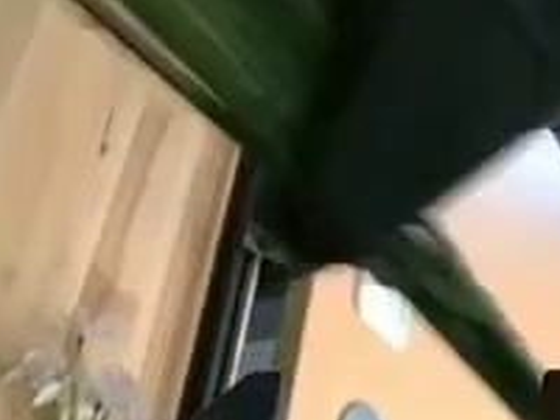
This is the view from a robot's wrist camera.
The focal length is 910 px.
**Compute the norm of the vector from the spot at pixel column 376, row 354 to the spot at pixel column 105, row 228. (in centimetres) Round it. Answer in a sentence.**
The spot at pixel column 376, row 354 and the spot at pixel column 105, row 228 sit about 32 centimetres from each other.

**what depth is the spot at pixel column 79, row 357 at
(in centimetres) Round it. Answer in a sentence.**
The estimated depth of the spot at pixel column 79, row 357 from the camera is 51 centimetres.

**Find out if the spot at pixel column 539, row 169 is farther than 80 centimetres from the camera
Write 1 for yes and 0 for no.**
1

**Depth to the spot at pixel column 152, row 387, please. (in centimetres) Round it. Answer in a sentence.**
From the viewpoint of this photo, the spot at pixel column 152, row 387 is 55 centimetres away.

**Along the optical axis, what's the offset from the spot at pixel column 301, row 60 to the spot at pixel column 105, row 228, in centimetres? Round it. Answer in a sentence.**
With the spot at pixel column 301, row 60 set to zero depth, the spot at pixel column 105, row 228 sits at 43 centimetres.

**Out of the spot at pixel column 163, row 130 and the spot at pixel column 376, row 354, which one is the farther away? Answer in a sentence.**
Between the spot at pixel column 163, row 130 and the spot at pixel column 376, row 354, the greater distance from the camera belongs to the spot at pixel column 376, row 354.

